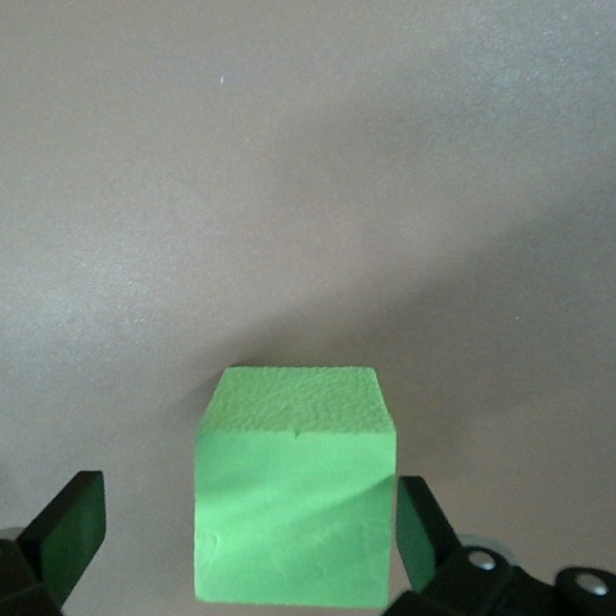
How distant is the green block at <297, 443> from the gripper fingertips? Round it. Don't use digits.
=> Three centimetres.
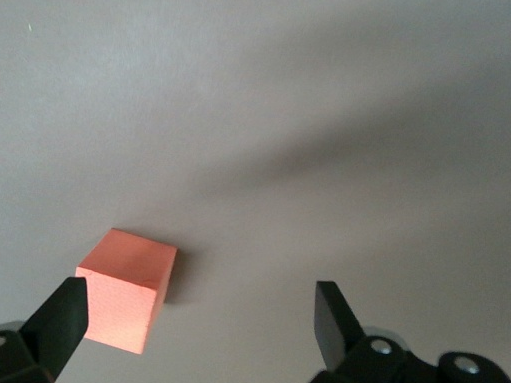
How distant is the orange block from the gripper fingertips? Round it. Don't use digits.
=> Thirteen centimetres.
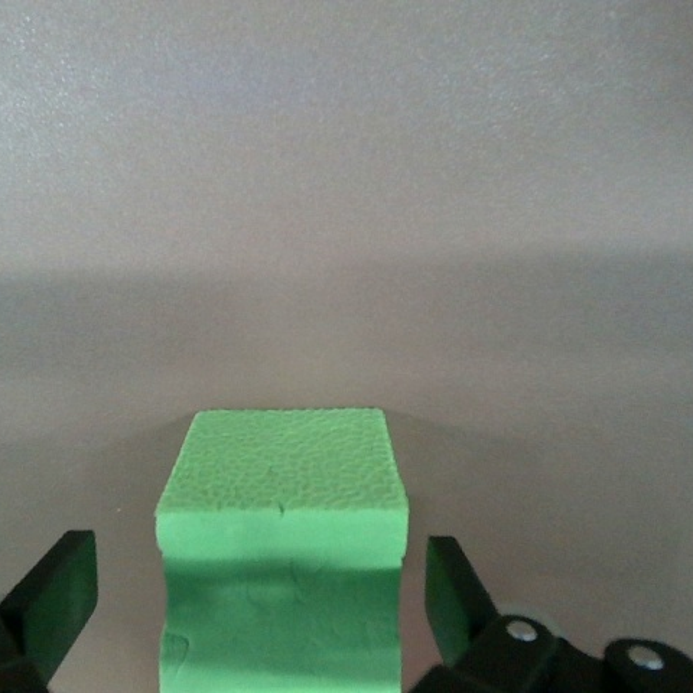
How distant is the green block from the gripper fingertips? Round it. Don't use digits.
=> Five centimetres.
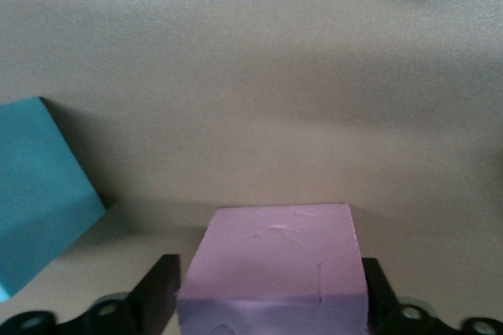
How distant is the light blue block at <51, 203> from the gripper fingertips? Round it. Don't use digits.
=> Ten centimetres.
